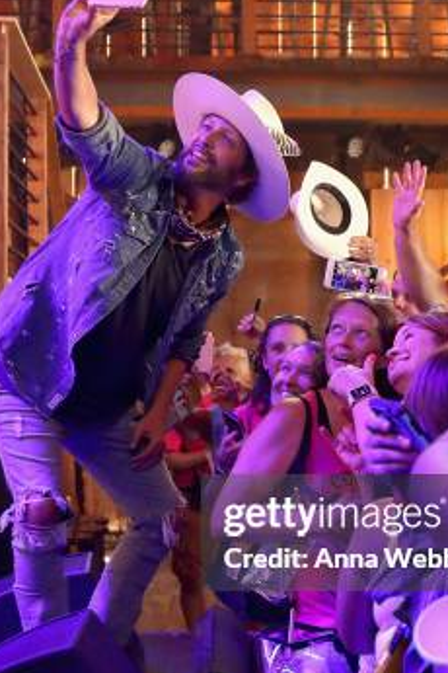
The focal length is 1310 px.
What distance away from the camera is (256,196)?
3.00 m

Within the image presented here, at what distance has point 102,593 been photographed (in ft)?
9.95

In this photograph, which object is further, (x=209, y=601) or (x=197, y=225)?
(x=209, y=601)

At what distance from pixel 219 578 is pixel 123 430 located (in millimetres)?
1989

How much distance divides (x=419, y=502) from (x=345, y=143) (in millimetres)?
8190

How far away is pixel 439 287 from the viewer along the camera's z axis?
1905mm

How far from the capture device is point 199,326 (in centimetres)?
313

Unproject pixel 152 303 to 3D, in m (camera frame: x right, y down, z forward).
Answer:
(-0.16, -0.08, 3.00)

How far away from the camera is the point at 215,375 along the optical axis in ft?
16.9

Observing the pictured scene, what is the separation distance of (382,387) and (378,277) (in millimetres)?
888

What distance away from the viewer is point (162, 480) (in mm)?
3067

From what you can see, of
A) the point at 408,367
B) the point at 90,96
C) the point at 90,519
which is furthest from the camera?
the point at 90,519

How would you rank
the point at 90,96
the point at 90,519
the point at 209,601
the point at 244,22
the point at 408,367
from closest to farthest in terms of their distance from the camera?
the point at 408,367, the point at 90,96, the point at 209,601, the point at 90,519, the point at 244,22

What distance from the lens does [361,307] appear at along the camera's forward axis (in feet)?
8.48

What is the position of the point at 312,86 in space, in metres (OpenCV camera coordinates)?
(0.53, -1.48, 7.77)

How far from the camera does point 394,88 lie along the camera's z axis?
25.5 feet

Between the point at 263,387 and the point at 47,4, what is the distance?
579 cm

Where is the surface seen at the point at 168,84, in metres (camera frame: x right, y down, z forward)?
(-0.33, -1.48, 7.75)

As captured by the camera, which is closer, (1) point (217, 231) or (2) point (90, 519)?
(1) point (217, 231)

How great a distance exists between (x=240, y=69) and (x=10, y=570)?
370 centimetres

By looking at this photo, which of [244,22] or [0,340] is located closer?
[0,340]

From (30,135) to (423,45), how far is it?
273 centimetres

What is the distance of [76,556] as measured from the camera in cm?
412
